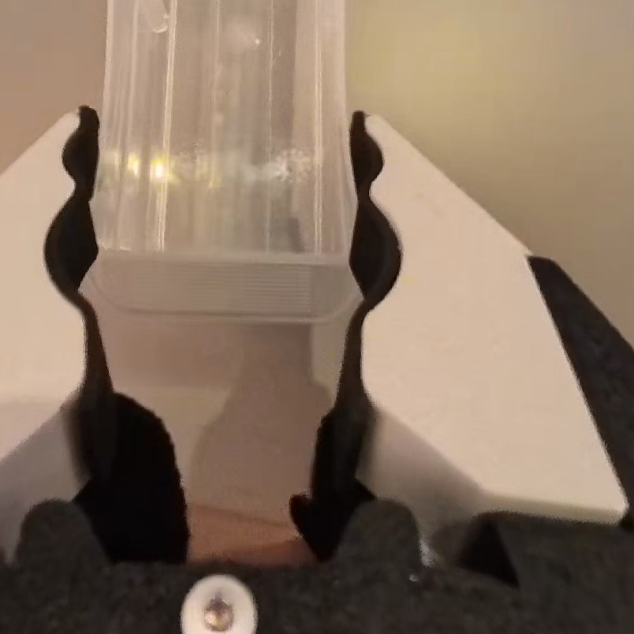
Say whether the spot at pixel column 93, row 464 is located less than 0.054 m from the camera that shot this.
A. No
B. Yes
A
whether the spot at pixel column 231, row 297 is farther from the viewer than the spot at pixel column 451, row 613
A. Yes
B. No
A
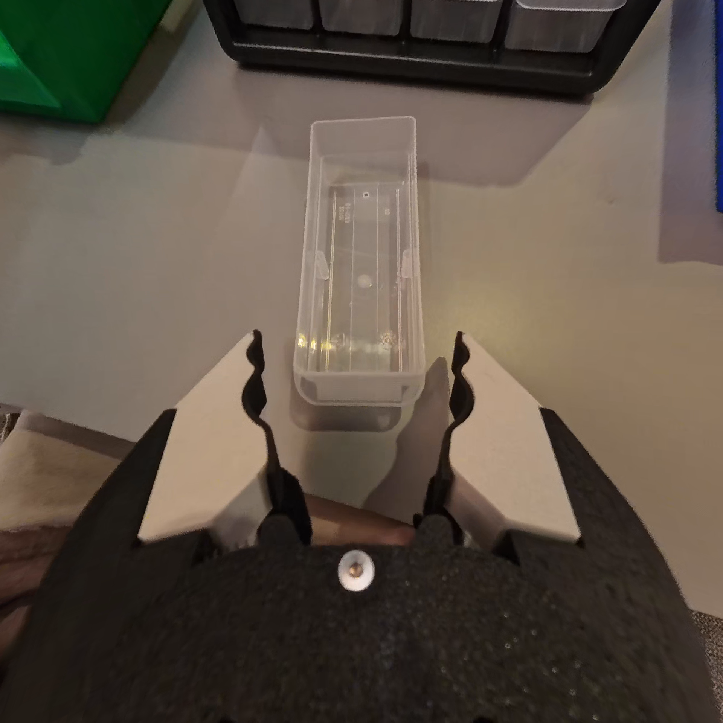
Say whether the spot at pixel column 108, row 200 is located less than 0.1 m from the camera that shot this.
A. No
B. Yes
A
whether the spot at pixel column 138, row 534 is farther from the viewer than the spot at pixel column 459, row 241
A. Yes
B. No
B
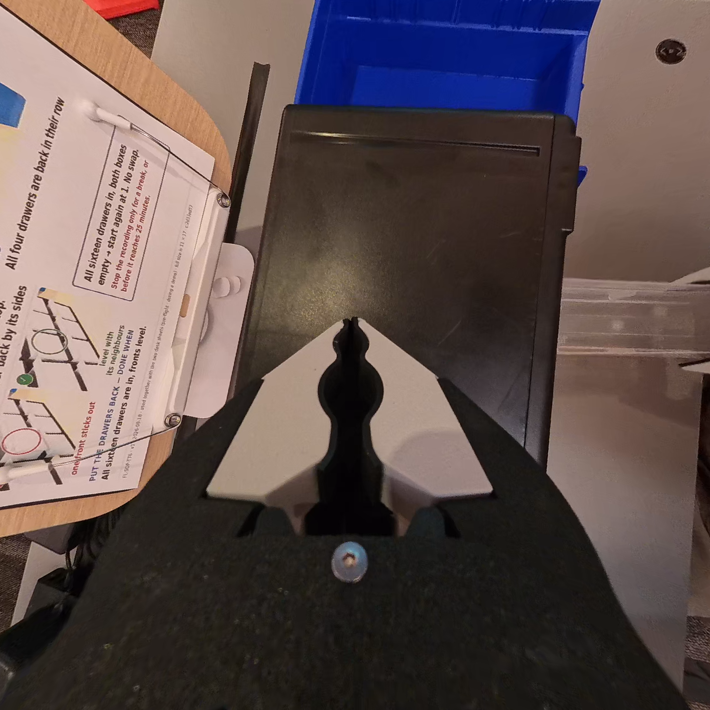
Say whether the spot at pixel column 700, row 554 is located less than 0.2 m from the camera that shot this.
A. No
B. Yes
A
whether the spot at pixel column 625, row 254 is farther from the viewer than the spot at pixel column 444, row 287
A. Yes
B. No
A
